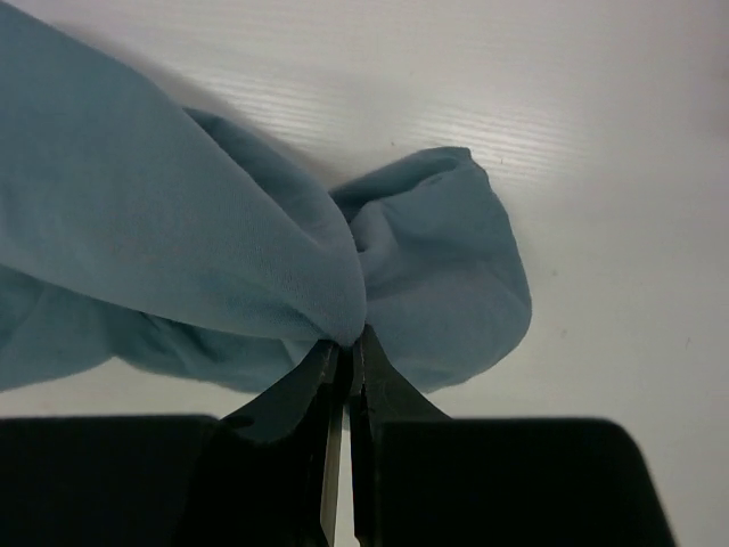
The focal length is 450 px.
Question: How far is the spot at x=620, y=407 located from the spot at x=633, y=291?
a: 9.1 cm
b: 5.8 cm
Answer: a: 9.1 cm

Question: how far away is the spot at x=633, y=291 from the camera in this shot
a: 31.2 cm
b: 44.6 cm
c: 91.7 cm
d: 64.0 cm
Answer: a: 31.2 cm

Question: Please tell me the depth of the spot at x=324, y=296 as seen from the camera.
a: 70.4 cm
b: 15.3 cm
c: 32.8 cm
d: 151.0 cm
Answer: b: 15.3 cm

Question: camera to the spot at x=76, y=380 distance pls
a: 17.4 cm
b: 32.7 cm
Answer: b: 32.7 cm

